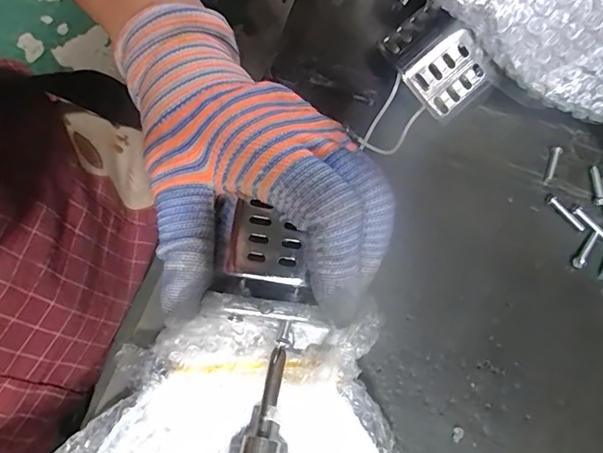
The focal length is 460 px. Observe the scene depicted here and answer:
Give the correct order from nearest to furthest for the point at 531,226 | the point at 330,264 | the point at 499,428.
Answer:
the point at 330,264
the point at 499,428
the point at 531,226

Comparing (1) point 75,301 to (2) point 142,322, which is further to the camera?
(1) point 75,301

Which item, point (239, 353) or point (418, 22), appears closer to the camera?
point (239, 353)

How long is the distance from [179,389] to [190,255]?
0.05m

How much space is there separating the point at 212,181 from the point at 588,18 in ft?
0.50

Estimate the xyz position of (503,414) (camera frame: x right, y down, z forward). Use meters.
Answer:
(0.090, 0.083, 0.202)

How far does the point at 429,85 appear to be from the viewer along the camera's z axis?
21.3cm

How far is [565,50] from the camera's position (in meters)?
0.17

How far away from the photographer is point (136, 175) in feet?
1.17

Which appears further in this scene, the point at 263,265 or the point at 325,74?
the point at 325,74

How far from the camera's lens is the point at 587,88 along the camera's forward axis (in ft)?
0.63

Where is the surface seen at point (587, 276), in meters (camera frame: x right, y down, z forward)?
(0.144, 0.025, 0.230)

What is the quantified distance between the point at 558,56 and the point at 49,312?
286mm

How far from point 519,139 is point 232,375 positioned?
20.1cm

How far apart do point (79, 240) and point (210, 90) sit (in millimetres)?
157

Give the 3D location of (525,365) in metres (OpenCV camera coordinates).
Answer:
(0.103, 0.064, 0.210)

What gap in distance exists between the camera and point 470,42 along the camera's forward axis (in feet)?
0.67

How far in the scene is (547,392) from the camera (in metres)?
0.21

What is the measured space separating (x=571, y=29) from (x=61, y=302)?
0.940 ft

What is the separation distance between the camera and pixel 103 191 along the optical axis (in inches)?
12.43

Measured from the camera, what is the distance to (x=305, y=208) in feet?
0.53

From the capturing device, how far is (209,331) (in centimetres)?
18.0

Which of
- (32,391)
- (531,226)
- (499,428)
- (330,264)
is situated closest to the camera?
(330,264)
